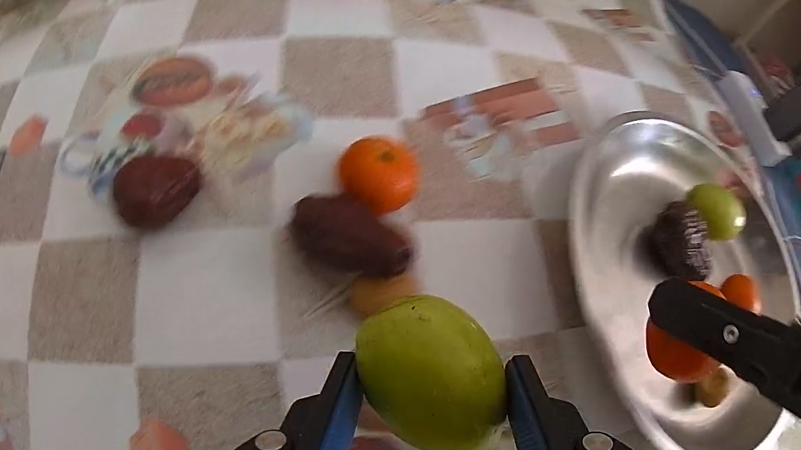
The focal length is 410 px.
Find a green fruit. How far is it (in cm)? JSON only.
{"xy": [430, 371], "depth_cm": 9.9}
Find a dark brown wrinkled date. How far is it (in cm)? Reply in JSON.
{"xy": [154, 189], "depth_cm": 14.3}
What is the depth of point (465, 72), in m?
0.235
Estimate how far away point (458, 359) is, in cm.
10.0
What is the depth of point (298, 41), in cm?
21.3
